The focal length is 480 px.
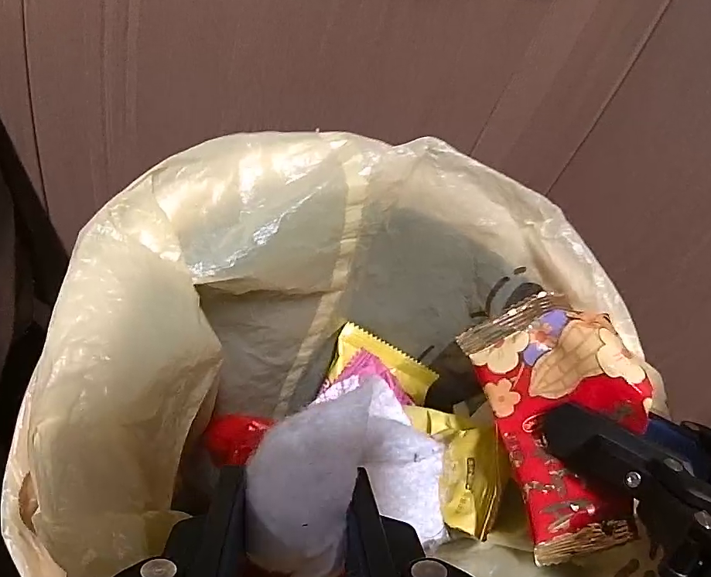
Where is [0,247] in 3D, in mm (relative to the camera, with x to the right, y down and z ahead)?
(-213, -33, 230)

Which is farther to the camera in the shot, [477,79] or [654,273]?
[477,79]

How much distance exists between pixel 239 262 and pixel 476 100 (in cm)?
30.5

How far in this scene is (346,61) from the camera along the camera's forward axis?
1.029ft

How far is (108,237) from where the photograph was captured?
121 mm

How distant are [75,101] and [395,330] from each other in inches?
9.89

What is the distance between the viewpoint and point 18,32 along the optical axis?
20.4cm

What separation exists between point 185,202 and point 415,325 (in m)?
0.132

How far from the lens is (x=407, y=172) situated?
183mm

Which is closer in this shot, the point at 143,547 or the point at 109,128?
the point at 143,547

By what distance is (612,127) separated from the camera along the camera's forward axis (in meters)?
0.337

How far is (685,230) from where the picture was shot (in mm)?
288

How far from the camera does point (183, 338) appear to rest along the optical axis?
0.130m

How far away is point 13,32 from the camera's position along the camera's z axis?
0.663 ft

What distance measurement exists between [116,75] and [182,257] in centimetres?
20.3

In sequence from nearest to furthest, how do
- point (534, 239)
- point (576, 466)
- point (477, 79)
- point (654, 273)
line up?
point (576, 466) < point (534, 239) < point (654, 273) < point (477, 79)

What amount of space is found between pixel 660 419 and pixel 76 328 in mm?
185

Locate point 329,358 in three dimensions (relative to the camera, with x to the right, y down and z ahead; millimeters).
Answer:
(-13, 36, 242)

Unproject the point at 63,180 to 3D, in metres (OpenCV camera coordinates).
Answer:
(-0.213, -0.088, 0.301)

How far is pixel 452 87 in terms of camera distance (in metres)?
0.358

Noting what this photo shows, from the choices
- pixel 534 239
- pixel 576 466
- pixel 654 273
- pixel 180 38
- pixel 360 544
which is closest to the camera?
pixel 360 544

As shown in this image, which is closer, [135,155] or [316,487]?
[316,487]

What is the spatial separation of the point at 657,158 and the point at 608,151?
0.049 metres
